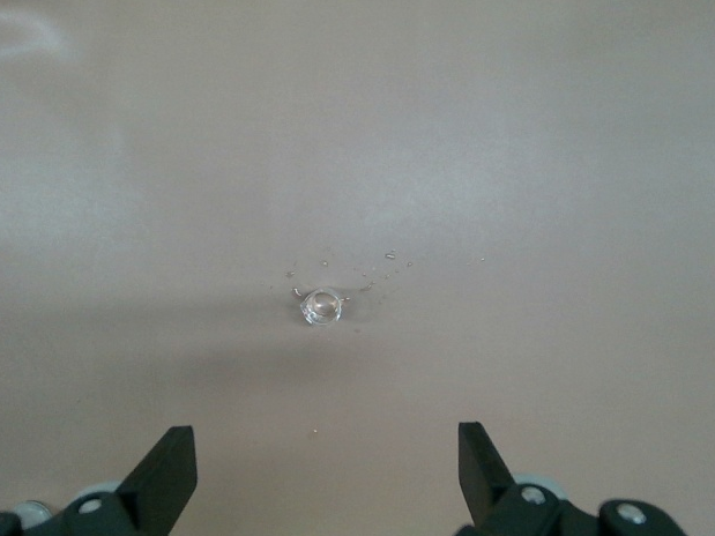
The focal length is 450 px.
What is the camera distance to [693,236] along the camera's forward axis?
0.650 meters

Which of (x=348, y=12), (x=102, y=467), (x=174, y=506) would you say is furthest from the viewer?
(x=102, y=467)

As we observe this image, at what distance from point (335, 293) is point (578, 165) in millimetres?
398

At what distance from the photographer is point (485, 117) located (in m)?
0.637

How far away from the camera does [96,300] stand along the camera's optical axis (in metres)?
0.654

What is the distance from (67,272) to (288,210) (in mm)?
337

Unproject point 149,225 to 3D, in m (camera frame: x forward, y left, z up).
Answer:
(0.645, 0.301, 0.061)

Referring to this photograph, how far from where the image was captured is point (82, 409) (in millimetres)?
666

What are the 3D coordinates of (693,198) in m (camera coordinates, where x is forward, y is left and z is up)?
(0.646, -0.491, 0.102)

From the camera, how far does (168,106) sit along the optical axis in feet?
2.075

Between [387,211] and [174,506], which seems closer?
[174,506]

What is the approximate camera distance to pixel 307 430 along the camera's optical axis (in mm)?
670

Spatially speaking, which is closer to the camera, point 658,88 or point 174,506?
point 174,506

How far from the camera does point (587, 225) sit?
649 millimetres

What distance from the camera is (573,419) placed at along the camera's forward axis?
2.207ft

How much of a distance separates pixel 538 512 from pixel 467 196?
581 mm

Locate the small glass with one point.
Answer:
(321,306)

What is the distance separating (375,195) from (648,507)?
570mm
